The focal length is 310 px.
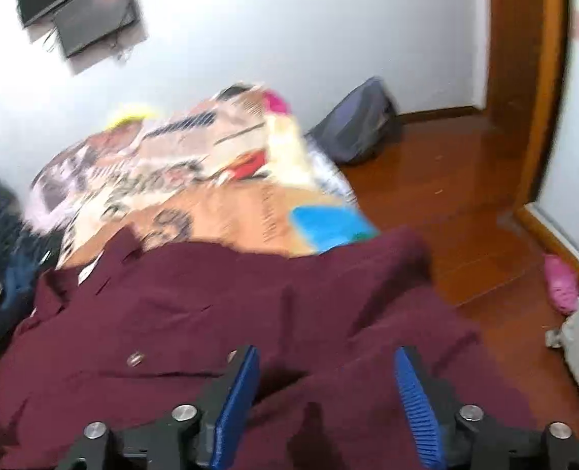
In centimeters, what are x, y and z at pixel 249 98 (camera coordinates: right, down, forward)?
(-11.2, -36.9, 78.6)

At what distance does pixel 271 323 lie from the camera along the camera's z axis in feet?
0.692

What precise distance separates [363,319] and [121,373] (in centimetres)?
18.1

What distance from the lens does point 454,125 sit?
1.651 metres

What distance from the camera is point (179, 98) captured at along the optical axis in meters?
1.384

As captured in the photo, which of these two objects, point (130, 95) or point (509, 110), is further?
point (509, 110)

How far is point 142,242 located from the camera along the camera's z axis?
1.130ft

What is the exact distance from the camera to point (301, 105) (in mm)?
1572

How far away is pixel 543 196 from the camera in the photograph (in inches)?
33.13

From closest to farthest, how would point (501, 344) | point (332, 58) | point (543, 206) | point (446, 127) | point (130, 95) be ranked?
point (501, 344), point (543, 206), point (130, 95), point (332, 58), point (446, 127)

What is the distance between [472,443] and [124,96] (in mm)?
1679

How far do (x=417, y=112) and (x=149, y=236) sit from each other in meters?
1.835

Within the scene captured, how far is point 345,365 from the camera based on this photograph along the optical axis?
17.8cm

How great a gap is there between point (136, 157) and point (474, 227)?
3.641 ft

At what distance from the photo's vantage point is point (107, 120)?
1.324m

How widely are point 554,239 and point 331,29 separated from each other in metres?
1.364

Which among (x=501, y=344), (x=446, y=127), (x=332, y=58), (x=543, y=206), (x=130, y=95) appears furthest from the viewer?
(x=446, y=127)

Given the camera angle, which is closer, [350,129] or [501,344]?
[501,344]

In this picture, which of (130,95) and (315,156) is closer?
(315,156)

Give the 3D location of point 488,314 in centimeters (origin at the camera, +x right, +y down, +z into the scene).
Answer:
(56.9, 21.6, 74.7)

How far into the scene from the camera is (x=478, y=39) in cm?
140.4

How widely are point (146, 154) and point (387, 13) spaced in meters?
1.413

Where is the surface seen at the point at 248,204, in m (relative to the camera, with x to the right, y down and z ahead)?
(-0.049, -0.037, 0.371)
